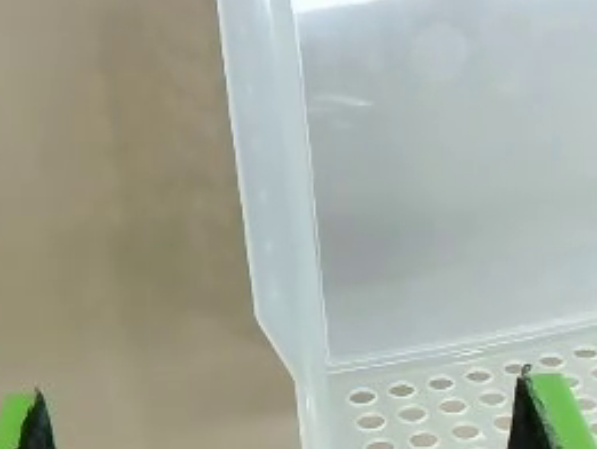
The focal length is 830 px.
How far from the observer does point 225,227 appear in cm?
25.8

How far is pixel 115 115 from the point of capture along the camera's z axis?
0.785 feet

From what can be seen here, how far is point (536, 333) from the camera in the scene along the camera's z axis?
0.961 feet

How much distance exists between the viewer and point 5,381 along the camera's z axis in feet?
0.858

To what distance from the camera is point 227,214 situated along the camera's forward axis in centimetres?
25.6

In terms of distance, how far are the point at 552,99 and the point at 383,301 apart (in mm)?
88

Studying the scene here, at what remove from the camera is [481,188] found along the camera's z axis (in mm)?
272

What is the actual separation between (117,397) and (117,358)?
0.015 m

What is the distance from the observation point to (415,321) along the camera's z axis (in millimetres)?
283

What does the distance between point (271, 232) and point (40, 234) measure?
105mm

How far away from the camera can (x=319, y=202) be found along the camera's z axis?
262 mm

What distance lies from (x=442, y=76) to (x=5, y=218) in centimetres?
14.3

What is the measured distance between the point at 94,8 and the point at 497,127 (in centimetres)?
13.3

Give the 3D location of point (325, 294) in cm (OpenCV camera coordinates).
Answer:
(0.9, 2.3, 27.3)

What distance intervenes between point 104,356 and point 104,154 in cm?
6.8

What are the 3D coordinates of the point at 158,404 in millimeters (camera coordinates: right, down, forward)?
(-47, 61, 274)

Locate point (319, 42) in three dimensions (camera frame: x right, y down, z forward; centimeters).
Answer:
(0.6, -5.4, 24.2)

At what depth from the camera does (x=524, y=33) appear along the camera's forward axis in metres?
0.255
